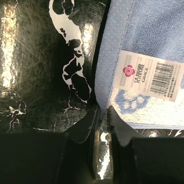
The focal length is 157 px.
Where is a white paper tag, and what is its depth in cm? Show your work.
Position in the image: (149, 75)
Edge pixels: (144, 95), (153, 57)
Size in pixels = √((153 − 144)² + (95 − 57)²) = 39 px
Physical size ≈ 3.9 cm
Depth = focal length × physical size ÷ size in pixels = 157 × 3.9 ÷ 39 = 15.7 cm
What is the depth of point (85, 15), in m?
0.116
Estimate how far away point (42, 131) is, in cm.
14.8
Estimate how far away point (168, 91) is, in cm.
17.0
